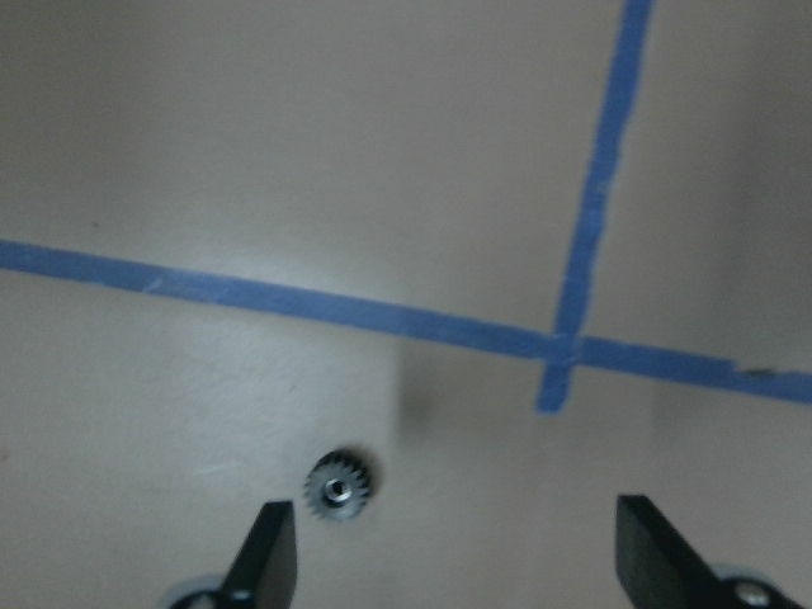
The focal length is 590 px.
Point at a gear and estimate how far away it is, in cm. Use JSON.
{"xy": [336, 487], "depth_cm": 19.8}
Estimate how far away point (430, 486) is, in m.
0.20
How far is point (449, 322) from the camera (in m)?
0.20
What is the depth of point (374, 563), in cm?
20.6
